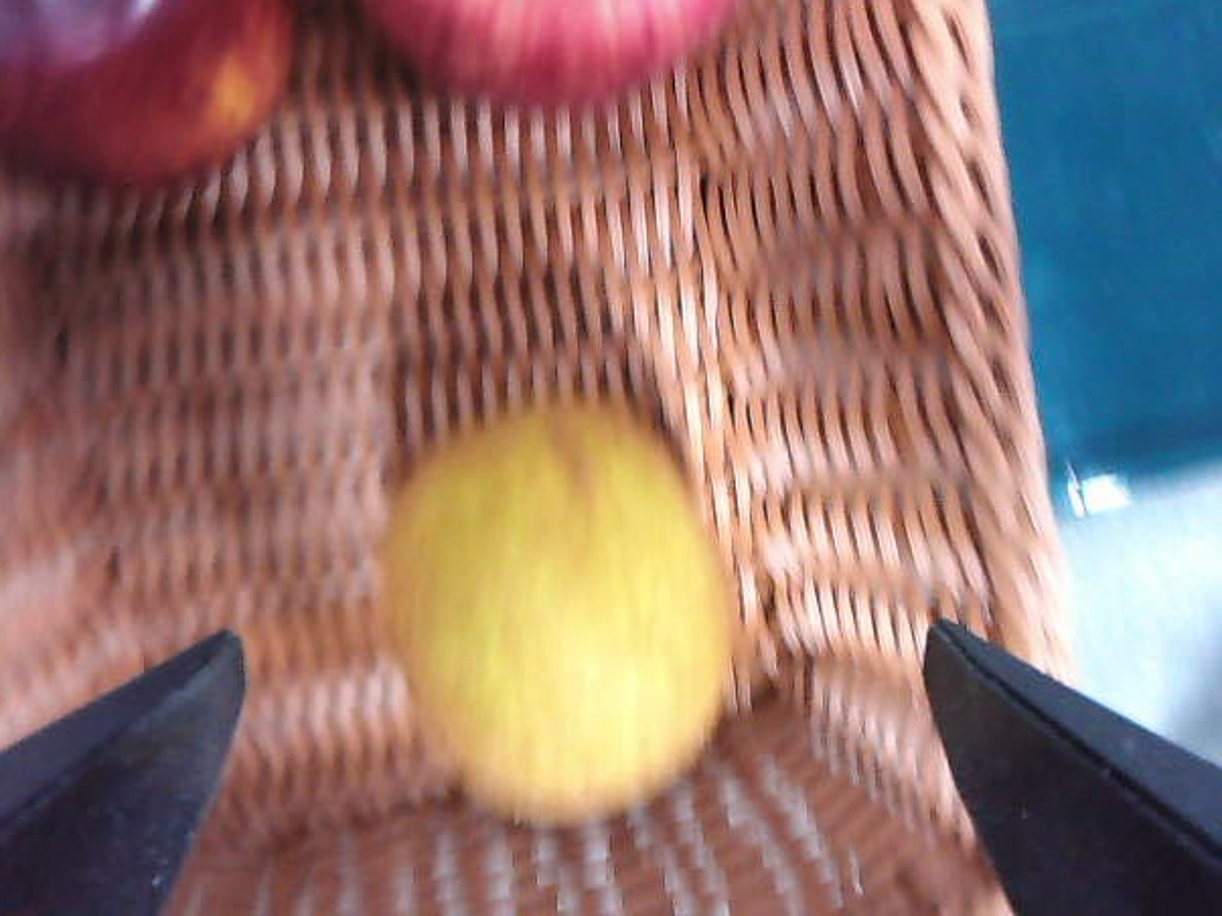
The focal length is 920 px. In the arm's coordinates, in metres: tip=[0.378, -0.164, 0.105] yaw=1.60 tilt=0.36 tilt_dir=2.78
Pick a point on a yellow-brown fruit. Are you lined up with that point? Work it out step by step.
Yellow-brown fruit: pixel (558, 615)
Spot straight below the gripper: (574, 613)
Gap right in the image ~ -0.003 m
Gap up in the image ~ -0.001 m
Image right, in the arm's axes = (cos(yaw), sin(yaw)) = (cos(1.60), sin(1.60)) = (-0.029, 1.000)
Image up, in the arm's axes = (-sin(yaw), cos(yaw)) = (-1.000, -0.029)
Move = gap right * image right + gap up * image up = -0.003 * (-0.029, 1.000) + (-0.001) * (-1.000, -0.029) = (0.001, -0.003) m
New position = tip + move = (0.378, -0.164) + (0.001, -0.003) = (0.379, -0.167) m
Distance to move = sqrt(0.001**2 + (-0.003)**2) = 0.003 m
Lined up (within 0.02 m)? 0.003 < 0.02, so yes
